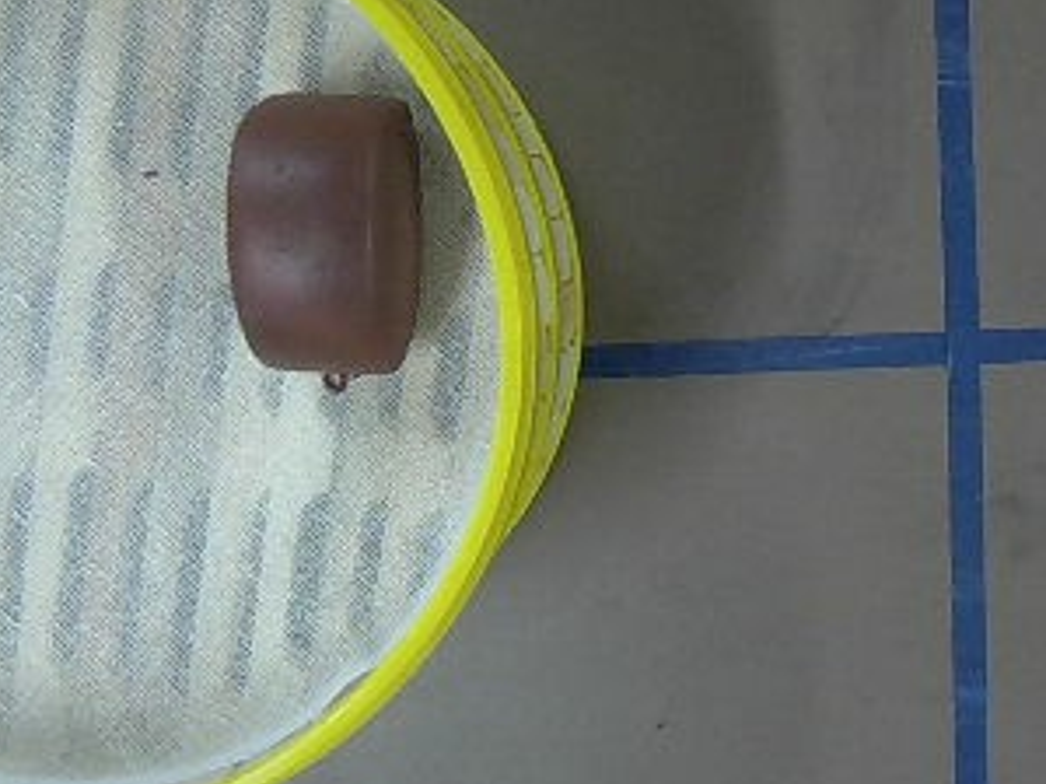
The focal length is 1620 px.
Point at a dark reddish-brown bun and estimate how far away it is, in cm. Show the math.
Pixel: (330, 229)
Opposite edges: (325, 96), (325, 376)
Apparent span = 376 − 96 = 280 px
Actual span ≈ 6.2 cm
Depth = focal length × actual span / apparent span = 1620 × 6.2 / 280 = 35.9 cm
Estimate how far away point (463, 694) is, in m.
0.477
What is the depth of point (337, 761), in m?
0.478
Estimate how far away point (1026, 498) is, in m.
0.476
